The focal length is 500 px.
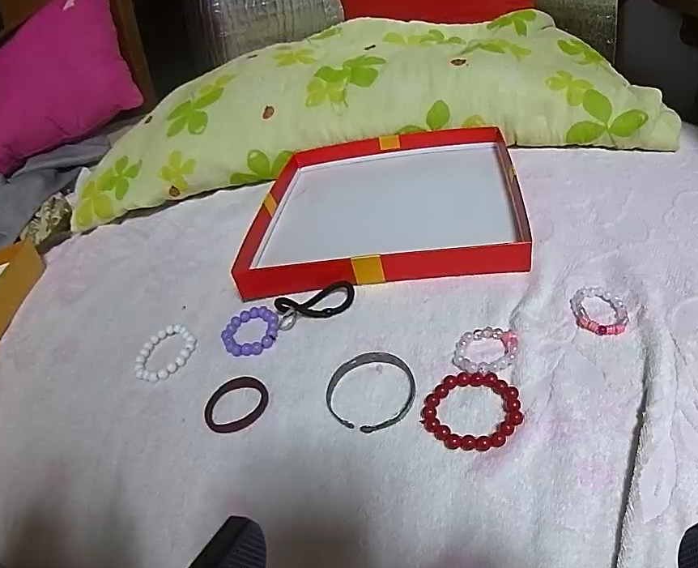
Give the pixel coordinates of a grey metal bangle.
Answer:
(372, 391)

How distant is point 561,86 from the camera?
0.569 meters

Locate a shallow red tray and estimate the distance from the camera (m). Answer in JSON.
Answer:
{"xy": [378, 271], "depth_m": 0.426}

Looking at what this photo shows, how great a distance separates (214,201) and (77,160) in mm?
424

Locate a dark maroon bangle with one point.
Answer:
[234,404]

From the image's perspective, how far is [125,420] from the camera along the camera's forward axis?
1.267 ft

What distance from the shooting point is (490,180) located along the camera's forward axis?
537 millimetres

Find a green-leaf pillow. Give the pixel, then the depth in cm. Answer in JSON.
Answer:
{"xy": [363, 88], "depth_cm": 62.7}

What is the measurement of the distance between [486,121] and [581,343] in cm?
36.4

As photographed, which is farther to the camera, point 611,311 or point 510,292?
point 510,292

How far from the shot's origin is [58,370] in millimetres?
467

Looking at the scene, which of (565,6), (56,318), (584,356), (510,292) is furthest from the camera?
(565,6)

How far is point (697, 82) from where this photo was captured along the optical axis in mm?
943

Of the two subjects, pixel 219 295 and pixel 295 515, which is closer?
pixel 295 515

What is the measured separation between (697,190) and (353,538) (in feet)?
1.751

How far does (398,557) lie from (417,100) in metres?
0.528

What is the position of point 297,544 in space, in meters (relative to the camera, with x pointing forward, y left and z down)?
(0.271, 0.037, 0.153)

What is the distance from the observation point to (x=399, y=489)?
0.282 metres

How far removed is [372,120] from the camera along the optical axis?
0.622 m

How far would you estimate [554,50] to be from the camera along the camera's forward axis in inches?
26.64

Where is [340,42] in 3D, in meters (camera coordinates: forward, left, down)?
(0.760, 0.034, -0.400)
